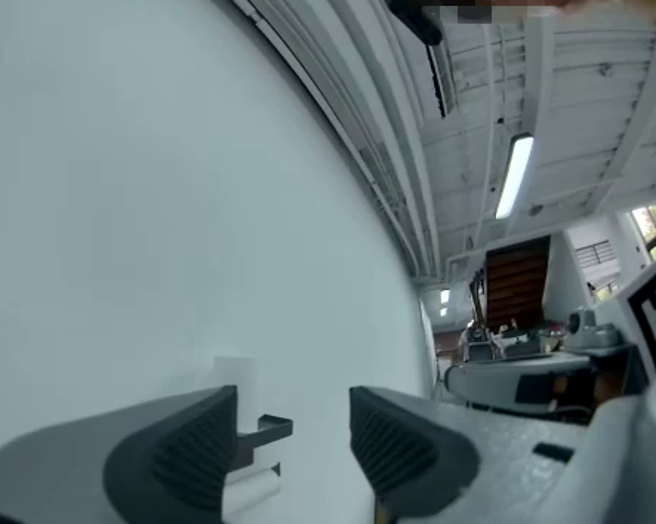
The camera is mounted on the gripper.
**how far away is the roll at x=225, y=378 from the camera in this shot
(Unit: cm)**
24.9

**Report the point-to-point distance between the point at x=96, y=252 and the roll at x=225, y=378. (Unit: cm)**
23.1

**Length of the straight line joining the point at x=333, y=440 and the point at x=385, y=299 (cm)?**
110.6

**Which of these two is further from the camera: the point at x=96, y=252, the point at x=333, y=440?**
point at x=333, y=440

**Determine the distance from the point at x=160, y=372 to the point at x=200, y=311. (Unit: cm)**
10.9

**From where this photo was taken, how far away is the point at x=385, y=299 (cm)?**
154.5

